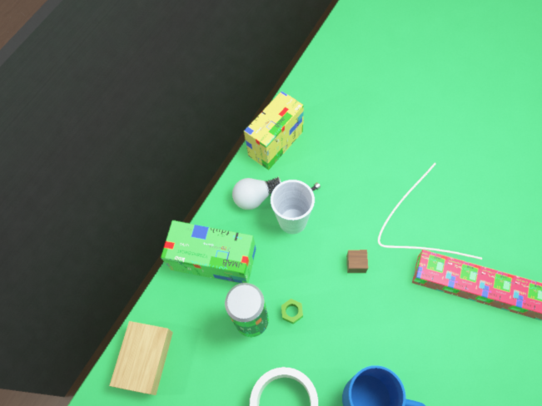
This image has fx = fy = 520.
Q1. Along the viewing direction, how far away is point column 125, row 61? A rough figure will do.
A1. ~0.99 metres

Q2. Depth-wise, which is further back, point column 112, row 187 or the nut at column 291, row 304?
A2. Point column 112, row 187

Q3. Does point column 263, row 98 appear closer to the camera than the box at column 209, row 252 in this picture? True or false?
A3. False

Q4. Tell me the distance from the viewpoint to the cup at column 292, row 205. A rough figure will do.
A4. ~0.88 metres

